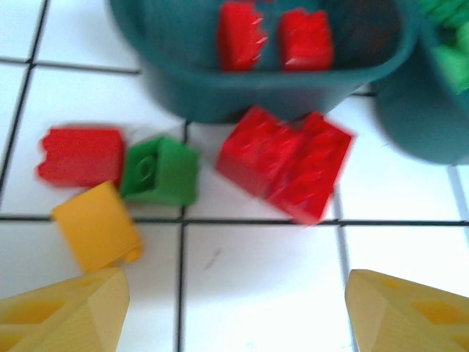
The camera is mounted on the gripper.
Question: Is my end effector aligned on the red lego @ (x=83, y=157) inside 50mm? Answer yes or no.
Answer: no

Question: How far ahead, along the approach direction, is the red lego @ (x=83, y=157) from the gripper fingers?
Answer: 75mm

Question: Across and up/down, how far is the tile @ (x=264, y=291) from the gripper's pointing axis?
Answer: 16mm to the right, 59mm down

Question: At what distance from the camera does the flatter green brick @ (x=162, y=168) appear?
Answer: 148mm

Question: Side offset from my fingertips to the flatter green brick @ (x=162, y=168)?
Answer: 38mm to the left

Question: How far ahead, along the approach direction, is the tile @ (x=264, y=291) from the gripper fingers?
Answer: 50mm

